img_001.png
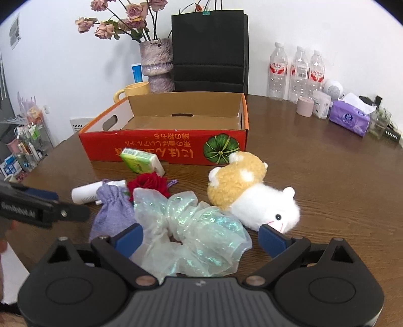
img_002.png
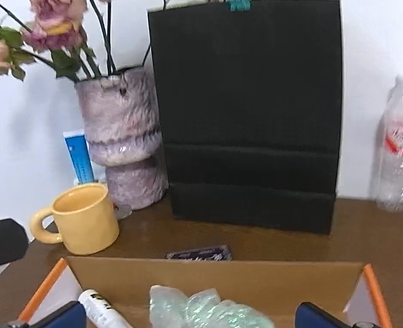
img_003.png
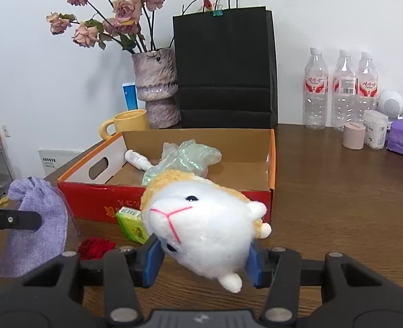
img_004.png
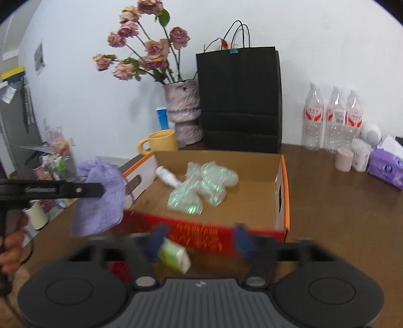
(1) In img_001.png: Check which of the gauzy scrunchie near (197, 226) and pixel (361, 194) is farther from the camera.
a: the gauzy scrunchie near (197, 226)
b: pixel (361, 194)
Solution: b
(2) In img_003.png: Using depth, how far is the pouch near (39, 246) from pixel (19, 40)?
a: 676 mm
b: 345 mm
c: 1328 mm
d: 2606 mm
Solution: c
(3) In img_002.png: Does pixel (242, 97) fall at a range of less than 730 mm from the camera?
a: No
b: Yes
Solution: b
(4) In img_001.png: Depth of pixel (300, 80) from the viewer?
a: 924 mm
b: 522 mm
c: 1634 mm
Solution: b
